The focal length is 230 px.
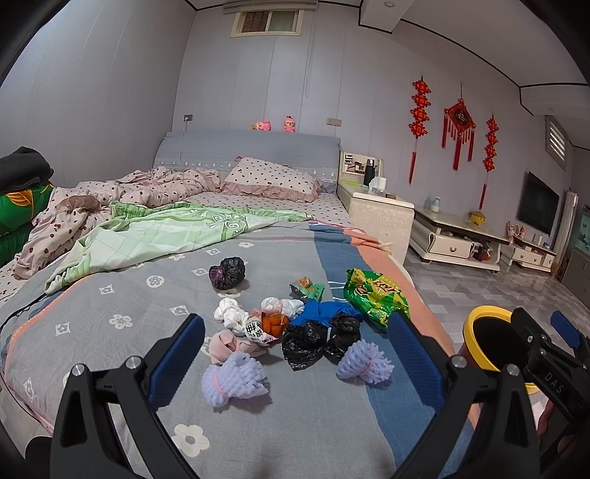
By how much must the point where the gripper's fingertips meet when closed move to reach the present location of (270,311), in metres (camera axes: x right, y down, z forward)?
(-0.043, 0.070, 0.257)

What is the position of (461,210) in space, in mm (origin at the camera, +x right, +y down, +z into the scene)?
(2231, -554, 2420)

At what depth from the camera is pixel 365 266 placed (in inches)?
24.14

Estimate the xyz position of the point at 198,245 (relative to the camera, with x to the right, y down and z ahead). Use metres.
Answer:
(-0.300, -0.019, 0.663)

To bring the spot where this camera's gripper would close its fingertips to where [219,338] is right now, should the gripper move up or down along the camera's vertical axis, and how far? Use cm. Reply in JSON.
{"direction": "down", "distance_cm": 8.1}

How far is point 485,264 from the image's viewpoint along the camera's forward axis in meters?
1.972

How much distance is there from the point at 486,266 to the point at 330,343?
108.84 inches

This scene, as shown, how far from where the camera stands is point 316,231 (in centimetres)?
87.6

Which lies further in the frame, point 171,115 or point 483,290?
point 171,115

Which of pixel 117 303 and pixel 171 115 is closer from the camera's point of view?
pixel 117 303

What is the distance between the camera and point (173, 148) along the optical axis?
2081 millimetres

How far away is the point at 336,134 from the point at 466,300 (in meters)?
2.103

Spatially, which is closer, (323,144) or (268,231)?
(268,231)

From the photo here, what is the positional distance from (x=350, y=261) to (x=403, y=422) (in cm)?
47.9

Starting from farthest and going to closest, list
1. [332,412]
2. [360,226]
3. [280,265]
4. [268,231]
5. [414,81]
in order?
[414,81], [360,226], [268,231], [280,265], [332,412]

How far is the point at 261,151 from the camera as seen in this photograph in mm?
2068

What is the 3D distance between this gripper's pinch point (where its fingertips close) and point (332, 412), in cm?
19.7

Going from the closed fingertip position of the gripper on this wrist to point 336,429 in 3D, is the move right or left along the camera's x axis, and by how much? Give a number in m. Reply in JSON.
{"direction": "right", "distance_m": 0.048}

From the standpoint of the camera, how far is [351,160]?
2144 mm

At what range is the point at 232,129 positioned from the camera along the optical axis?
2149 millimetres

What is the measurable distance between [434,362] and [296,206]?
154.1cm

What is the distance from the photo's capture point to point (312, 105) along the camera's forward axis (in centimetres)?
212.7

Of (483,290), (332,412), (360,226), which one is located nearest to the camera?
(332,412)

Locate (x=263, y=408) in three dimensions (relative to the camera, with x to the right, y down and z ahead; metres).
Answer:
(-0.039, 0.190, 0.225)

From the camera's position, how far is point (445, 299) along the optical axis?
144.5 cm

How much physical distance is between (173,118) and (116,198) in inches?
75.87

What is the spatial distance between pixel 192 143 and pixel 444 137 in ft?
9.744
